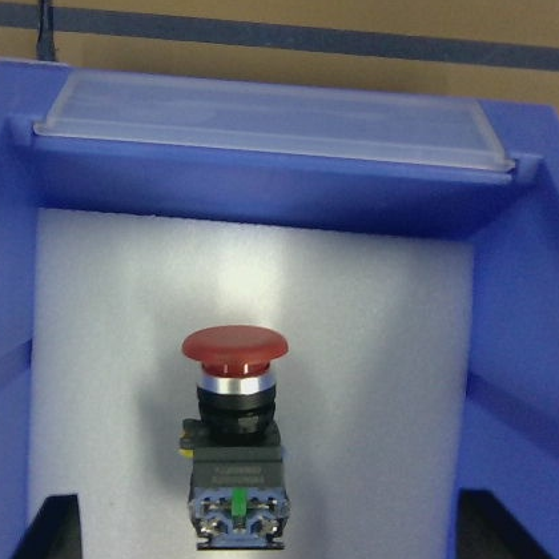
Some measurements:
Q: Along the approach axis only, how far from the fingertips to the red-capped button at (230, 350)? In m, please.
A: Approx. 0.057m
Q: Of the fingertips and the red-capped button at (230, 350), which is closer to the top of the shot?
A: The red-capped button at (230, 350)
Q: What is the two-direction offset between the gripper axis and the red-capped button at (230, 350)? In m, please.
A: Left: 0.008m; up: 0.029m
